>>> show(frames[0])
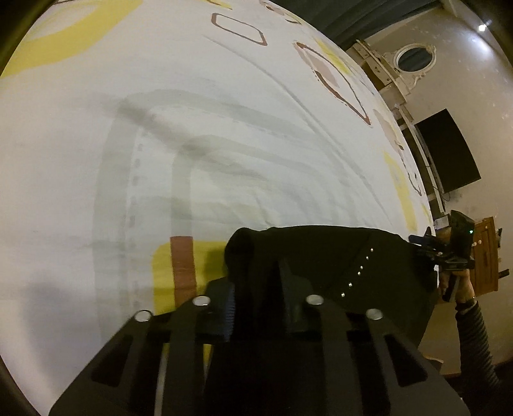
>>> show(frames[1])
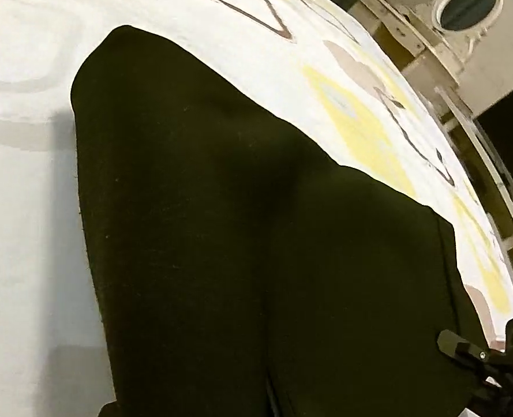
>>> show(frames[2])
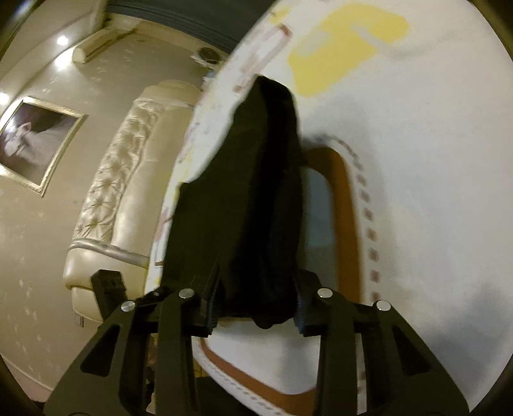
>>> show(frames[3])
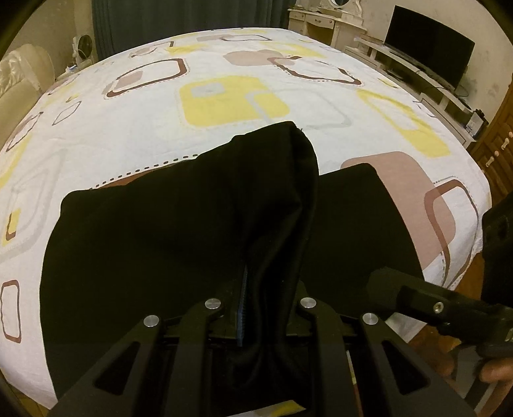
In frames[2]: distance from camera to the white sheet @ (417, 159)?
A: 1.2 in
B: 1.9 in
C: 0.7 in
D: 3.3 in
D: 3.3 in
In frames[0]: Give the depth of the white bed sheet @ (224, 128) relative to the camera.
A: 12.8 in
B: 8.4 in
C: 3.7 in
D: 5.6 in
D: 5.6 in
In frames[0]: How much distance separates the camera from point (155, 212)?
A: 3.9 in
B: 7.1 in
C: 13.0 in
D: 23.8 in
A: 3.9 in
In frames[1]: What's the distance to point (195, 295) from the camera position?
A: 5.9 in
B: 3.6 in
B: 3.6 in
